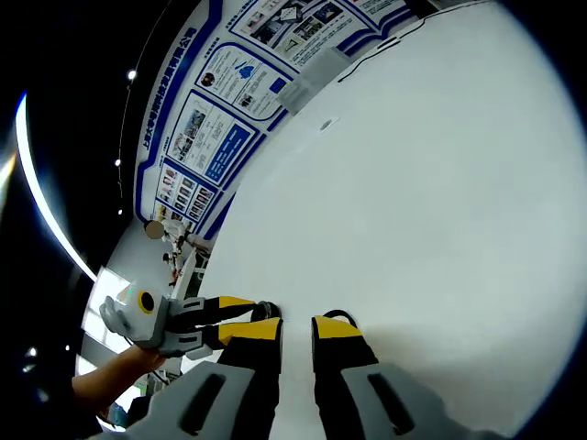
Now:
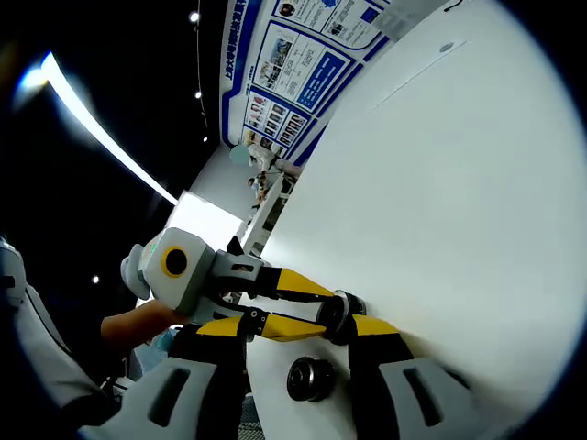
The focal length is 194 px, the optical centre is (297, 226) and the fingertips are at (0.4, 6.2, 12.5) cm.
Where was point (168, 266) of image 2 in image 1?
[143, 303]
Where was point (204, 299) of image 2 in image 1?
[168, 333]
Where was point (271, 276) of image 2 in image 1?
[213, 303]
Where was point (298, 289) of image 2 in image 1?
[234, 304]
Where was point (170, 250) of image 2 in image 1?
[142, 292]
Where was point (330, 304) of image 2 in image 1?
[257, 311]
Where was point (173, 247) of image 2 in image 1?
[144, 290]
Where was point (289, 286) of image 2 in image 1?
[227, 304]
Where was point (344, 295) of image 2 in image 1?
[265, 304]
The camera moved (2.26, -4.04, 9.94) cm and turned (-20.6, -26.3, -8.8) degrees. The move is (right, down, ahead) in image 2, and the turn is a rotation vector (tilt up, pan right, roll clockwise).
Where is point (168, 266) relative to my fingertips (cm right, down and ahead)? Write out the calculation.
Same point in image 1: (143, 303)
Lens distortion: too large to triangulate
Estimated depth ~ 13.3 cm
Right of the camera ~ -10.7 cm
Down from the camera ~ 3.3 cm
From the fingertips = (right, down, depth) - fingertips = (-10.7, 3.3, 13.3) - (0.4, 6.2, 12.5) = (-11.1, -2.9, 0.8) cm
Is that point where the fingertips would close? no
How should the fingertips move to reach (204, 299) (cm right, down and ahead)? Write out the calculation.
Same point in image 1: (168, 333)
Lens distortion: too large to triangulate
Estimated depth ~ 16.2 cm
Right of the camera ~ -9.0 cm
Down from the camera ~ 7.0 cm
From the fingertips = (right, down, depth) - fingertips = (-9.0, 7.0, 16.2) - (0.4, 6.2, 12.5) = (-9.4, 0.8, 3.7) cm
Is that point where the fingertips would close? no
